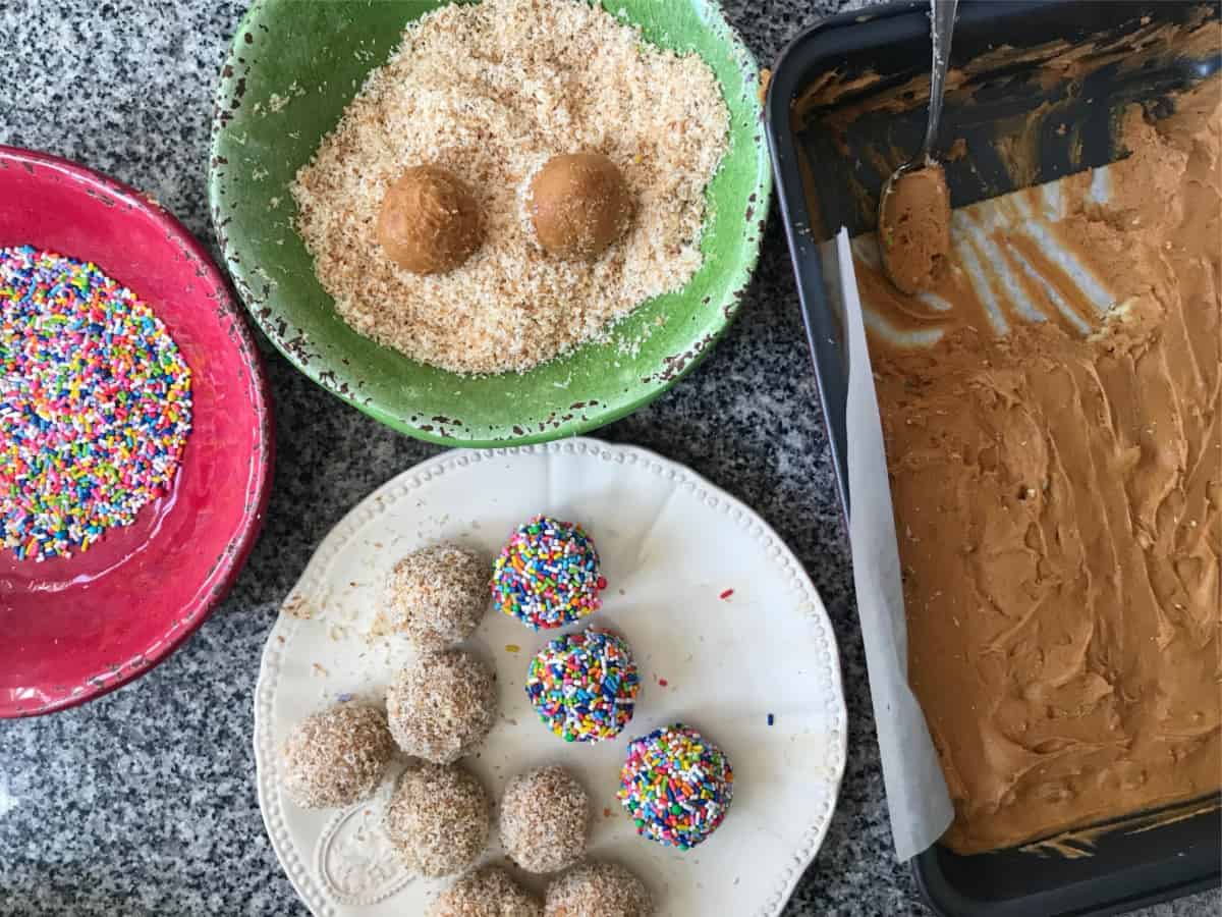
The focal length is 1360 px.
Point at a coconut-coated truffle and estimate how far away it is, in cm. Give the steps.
Pixel: (337, 756)
Edges: (289, 795), (385, 716)
Span in pixels = √((385 - 289)² + (795 - 716)²) = 124 px
Actual span ≈ 4.1 cm
Depth = focal length × actual span / span in pixels = 1360 × 4.1 / 124 = 45.0 cm
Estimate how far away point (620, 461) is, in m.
0.469
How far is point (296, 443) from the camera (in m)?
0.479
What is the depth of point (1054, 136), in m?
0.457
